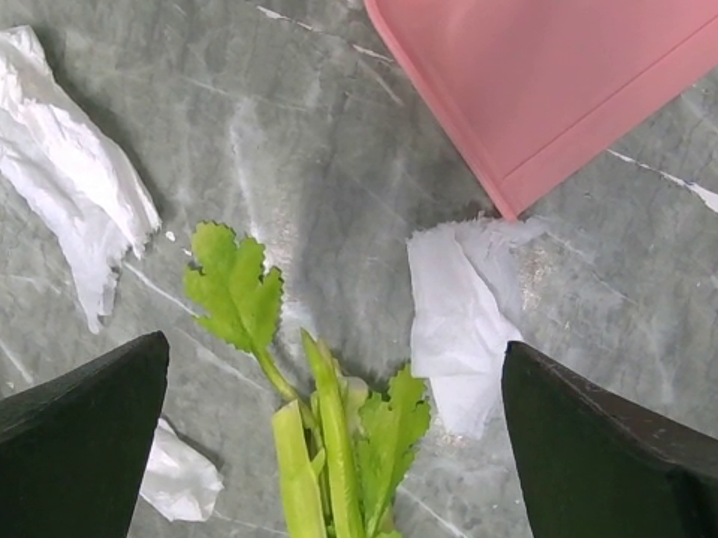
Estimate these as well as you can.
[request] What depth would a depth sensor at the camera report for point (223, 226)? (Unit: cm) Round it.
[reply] 25
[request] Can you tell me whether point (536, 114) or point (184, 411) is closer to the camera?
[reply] point (536, 114)
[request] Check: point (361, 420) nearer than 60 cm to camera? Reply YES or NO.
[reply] YES
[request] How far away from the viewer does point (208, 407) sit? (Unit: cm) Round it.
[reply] 27
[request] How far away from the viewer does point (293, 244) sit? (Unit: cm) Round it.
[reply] 25
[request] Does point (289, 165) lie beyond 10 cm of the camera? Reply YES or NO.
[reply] YES
